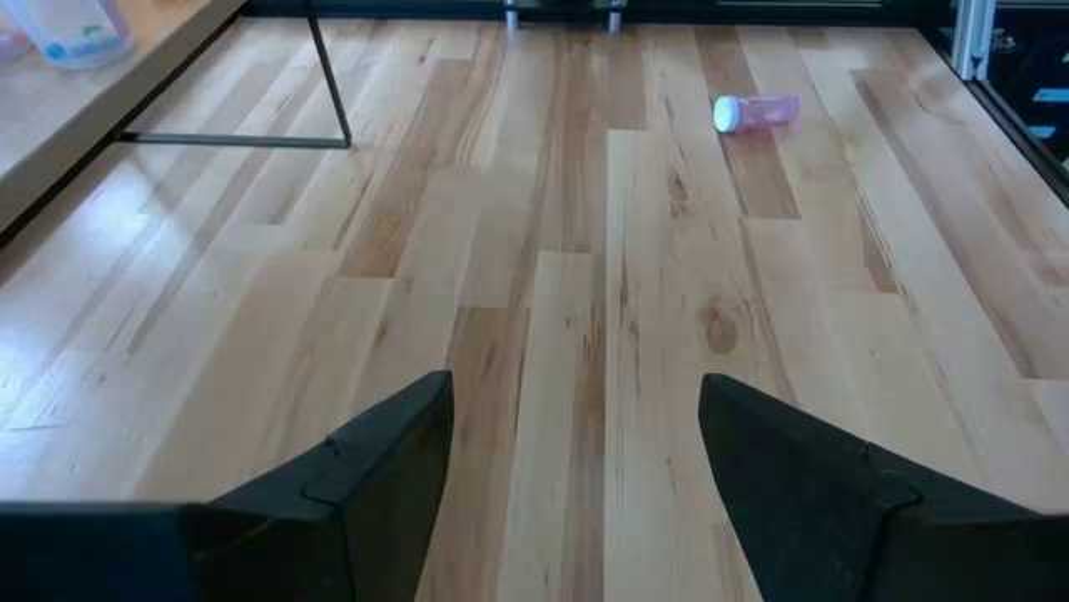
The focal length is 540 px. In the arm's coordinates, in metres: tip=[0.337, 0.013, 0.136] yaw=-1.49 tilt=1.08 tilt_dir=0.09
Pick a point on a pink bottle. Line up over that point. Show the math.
Pink bottle: at (740, 111)
Where the gripper would land: (573, 596)
Offset right in the picture ~ 0.143 m
Offset up in the picture ~ 0.333 m
Picture right, in the arm's axes = (cos(yaw), sin(yaw)) = (cos(-1.49), sin(-1.49)) = (0.081, -0.997)
Picture up, in the arm's axes = (-sin(yaw), cos(yaw)) = (0.997, 0.081)
Move = offset right * picture right + offset up * picture up = 0.143 * (0.081, -0.997) + 0.333 * (0.997, 0.081) = (0.344, -0.116) m
Target = tip + move = (0.337, 0.013) + (0.344, -0.116) = (0.681, -0.103) m
Distance to move = sqrt(0.344**2 + (-0.116)**2) = 0.363 m
Lined up before the move (within 0.02 m)? 0.363 >= 0.02, so no
